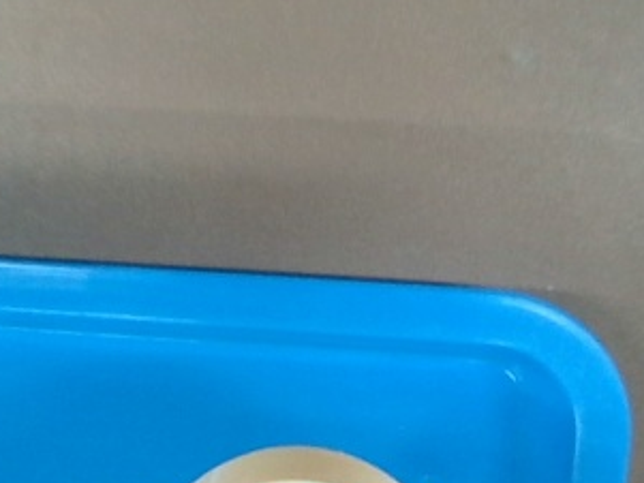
The camera sees the spot at (373,441) at a depth of 9.5 inches.
The spot at (544,285) lies at roughly 9.2 inches from the camera.
In the depth comparison of the spot at (572,473) and the spot at (24,392), the closer one is the spot at (572,473).
The spot at (52,182) has a depth from the camera of 9.8 inches.
In camera coordinates, the spot at (11,402) has a depth of 9.9 inches.
